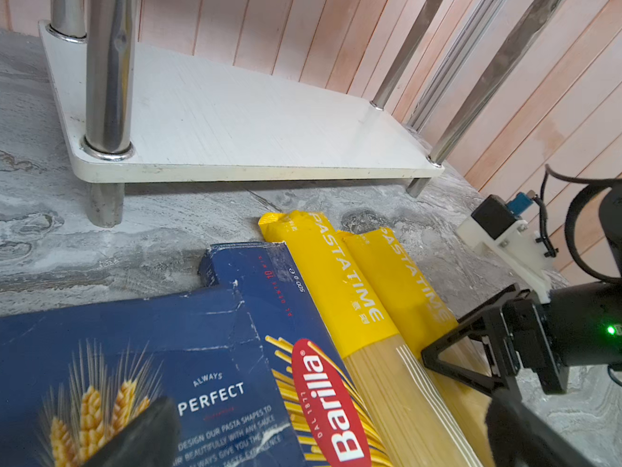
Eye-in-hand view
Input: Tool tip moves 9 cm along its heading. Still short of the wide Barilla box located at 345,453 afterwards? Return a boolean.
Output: False
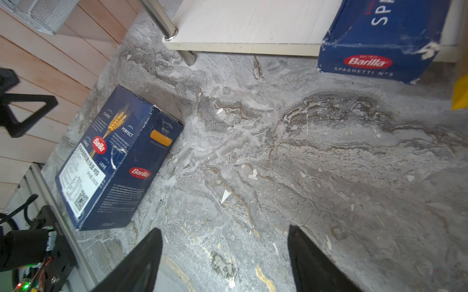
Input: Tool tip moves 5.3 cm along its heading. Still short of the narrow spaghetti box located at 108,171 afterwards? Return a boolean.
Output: True
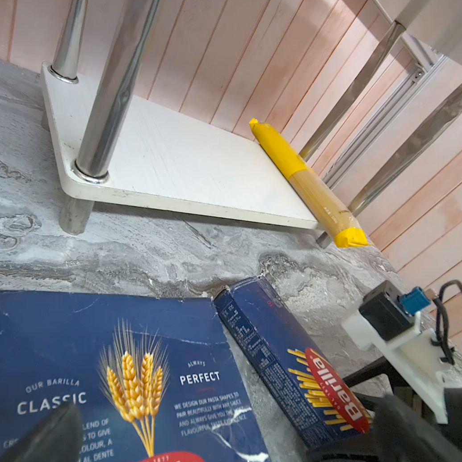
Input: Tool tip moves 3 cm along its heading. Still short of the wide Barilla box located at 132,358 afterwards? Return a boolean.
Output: True
